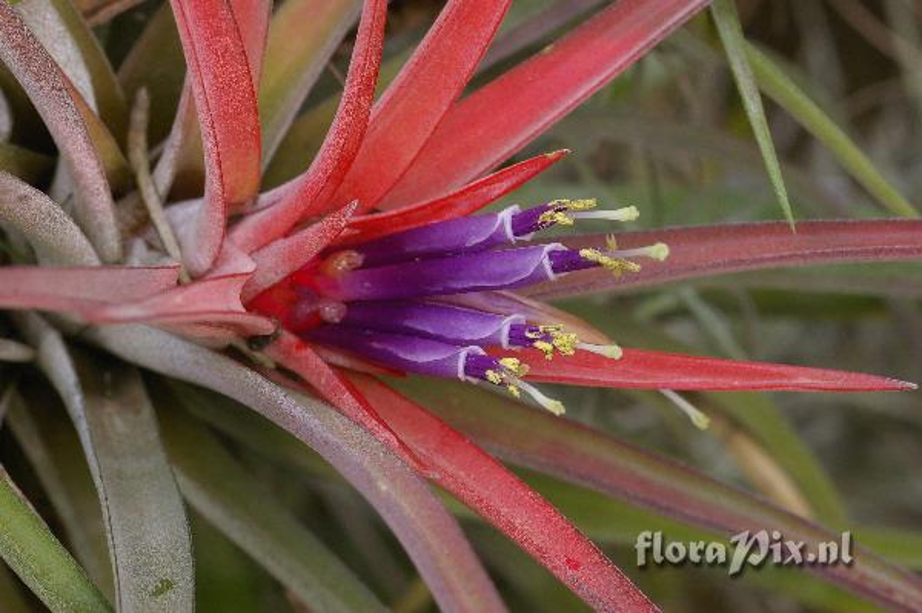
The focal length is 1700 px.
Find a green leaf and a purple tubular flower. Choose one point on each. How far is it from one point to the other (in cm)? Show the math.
Green leaf: pixel (825, 131), depth ≈ 29.3 cm
Purple tubular flower: pixel (441, 268), depth ≈ 25.6 cm
Offset in the image plane ≈ 7.0 cm
Depth offset = 29.3 - 25.6 = 3.7 cm
Distance = sqrt(offset in the image plane^2 + depth offset^2) = sqrt(7.0^2 + 3.7^2) = 7.9 cm
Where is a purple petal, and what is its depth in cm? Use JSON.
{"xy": [443, 275], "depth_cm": 25.6}
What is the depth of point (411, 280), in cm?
25.7
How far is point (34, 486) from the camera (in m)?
0.288
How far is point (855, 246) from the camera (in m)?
0.277
